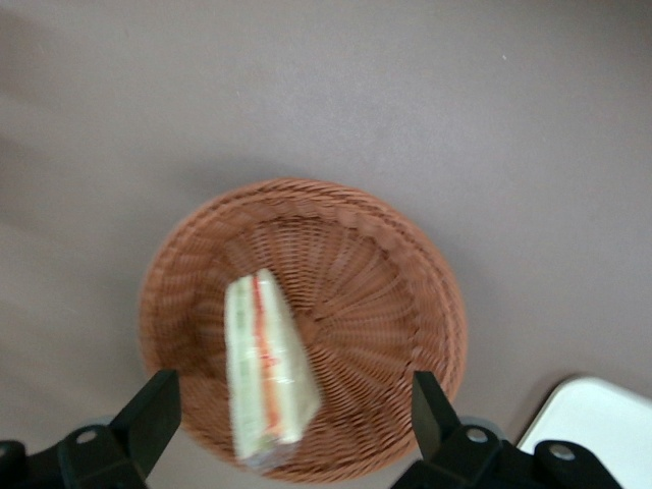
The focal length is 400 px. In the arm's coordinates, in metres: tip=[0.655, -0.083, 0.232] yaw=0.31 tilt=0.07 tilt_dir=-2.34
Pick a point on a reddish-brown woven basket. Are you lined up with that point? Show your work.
Reddish-brown woven basket: pixel (370, 289)
Where the gripper would land: (328, 260)
Offset right in the image ~ 0.039 m
Offset up in the image ~ -0.028 m
Image right, in the arm's axes = (cos(yaw), sin(yaw)) = (cos(0.31), sin(0.31)) = (0.952, 0.305)
Image up, in the arm's axes = (-sin(yaw), cos(yaw)) = (-0.305, 0.952)
Move = offset right * image right + offset up * image up = 0.039 * (0.952, 0.305) + (-0.028) * (-0.305, 0.952) = (0.046, -0.015) m
Target = tip + move = (0.655, -0.083) + (0.046, -0.015) = (0.701, -0.098) m
Length of the move = sqrt(0.046**2 + (-0.015)**2) = 0.048 m
Lined up (within 0.02 m)? 0.048 >= 0.02, so no
